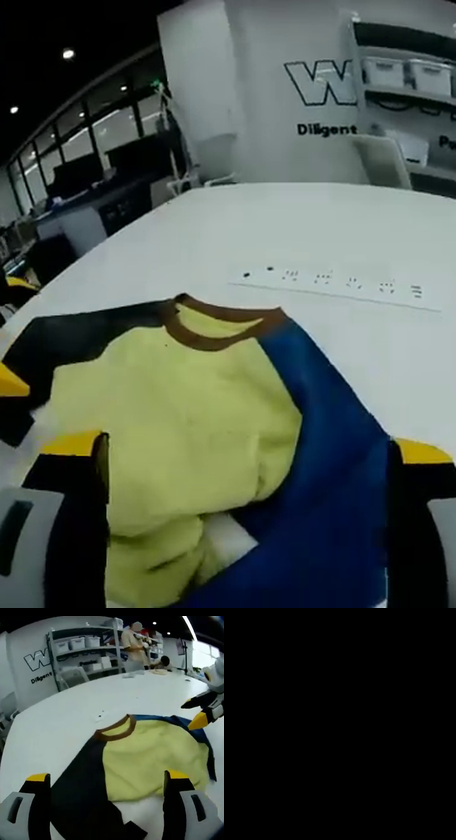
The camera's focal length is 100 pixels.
The depth of the garment seen at (140, 761) is eight inches.
Of the white table seen at (61, 714) and the spot at (66, 657), the more distant from the viewpoint is the spot at (66, 657).
In the depth comparison of the spot at (167, 750) and the spot at (37, 714), the closer one is the spot at (167, 750).
The camera sees the spot at (84, 779) at a depth of seven inches.
The spot at (36, 766) appears at a camera distance of eight inches.
Looking through the camera, the spot at (61, 716) is about sixteen inches away.
